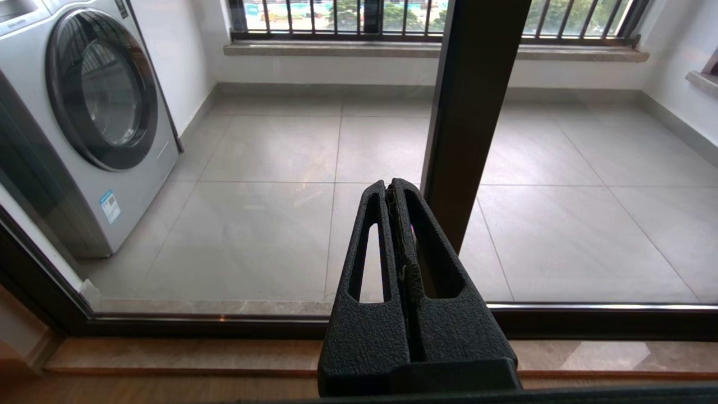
Give the depth of pixel (635, 314) relative to the camera. Answer in a sentence. Answer: Along the camera's viewing axis, pixel (635, 314) is 3.5 feet out.
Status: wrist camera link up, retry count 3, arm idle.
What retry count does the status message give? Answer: 3 retries
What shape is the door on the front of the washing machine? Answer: The washing machine's door is round.
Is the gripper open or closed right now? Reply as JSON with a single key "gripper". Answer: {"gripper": "closed"}
The spot at pixel (224, 322) is how far from the camera? Answer in a sentence. Answer: The z-distance from the camera to the spot at pixel (224, 322) is 3.4 feet.
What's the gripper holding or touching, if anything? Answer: Nothing, it's empty
